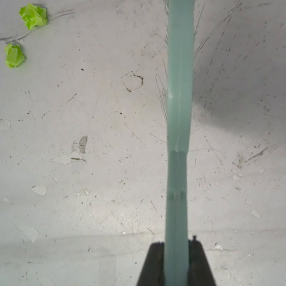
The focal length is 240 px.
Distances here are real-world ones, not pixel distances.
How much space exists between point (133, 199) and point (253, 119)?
0.144 meters

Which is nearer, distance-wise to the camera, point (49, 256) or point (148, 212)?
point (148, 212)

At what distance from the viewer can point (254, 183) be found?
223mm

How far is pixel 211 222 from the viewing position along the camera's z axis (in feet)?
0.777

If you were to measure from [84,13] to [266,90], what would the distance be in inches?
8.44

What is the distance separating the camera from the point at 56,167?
287 millimetres

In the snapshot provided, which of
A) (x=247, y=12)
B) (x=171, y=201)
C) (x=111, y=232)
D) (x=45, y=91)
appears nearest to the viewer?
(x=171, y=201)

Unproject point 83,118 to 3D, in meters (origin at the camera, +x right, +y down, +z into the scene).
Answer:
(-0.064, -0.027, 0.276)

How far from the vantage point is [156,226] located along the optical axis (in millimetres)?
254

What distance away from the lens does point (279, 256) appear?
0.219m

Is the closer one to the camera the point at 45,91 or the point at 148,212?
the point at 148,212

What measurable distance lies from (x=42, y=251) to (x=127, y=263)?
9.9 cm

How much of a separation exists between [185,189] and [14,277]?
29.5 cm

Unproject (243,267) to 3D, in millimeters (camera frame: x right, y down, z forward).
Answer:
(97, 110, 229)

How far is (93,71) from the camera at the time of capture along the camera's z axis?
271mm

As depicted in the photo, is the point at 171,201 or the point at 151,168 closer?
the point at 171,201

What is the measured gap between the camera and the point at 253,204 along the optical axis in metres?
0.224

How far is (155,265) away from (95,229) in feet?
0.672

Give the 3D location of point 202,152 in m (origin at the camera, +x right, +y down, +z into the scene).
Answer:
(0.060, 0.009, 0.237)

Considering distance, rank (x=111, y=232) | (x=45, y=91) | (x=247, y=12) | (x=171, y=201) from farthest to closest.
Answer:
(x=45, y=91) → (x=111, y=232) → (x=247, y=12) → (x=171, y=201)

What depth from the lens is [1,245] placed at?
31.0cm

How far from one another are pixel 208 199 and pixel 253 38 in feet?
0.514

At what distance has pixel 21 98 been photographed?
0.983 ft
